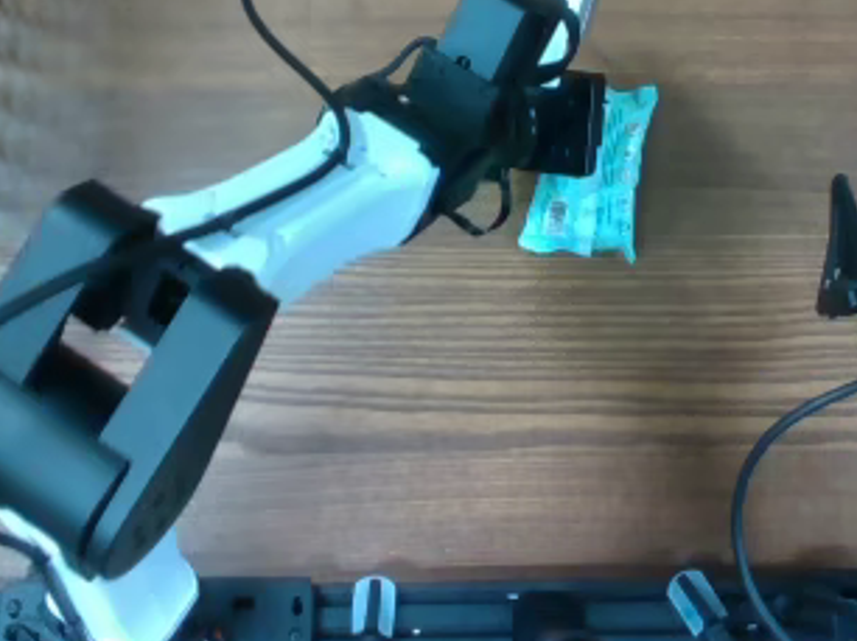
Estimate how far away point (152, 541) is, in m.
0.494
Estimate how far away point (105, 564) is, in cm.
45.7
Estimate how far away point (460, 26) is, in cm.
69.1
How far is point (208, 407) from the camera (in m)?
0.461
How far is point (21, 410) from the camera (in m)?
0.469
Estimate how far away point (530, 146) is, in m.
0.781
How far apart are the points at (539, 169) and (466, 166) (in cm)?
15.7
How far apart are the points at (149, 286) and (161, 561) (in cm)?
19.2
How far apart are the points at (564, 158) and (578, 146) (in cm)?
1.3
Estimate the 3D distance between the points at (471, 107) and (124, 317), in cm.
25.3
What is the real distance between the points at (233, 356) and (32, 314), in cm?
7.9
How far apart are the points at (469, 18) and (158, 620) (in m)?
0.352
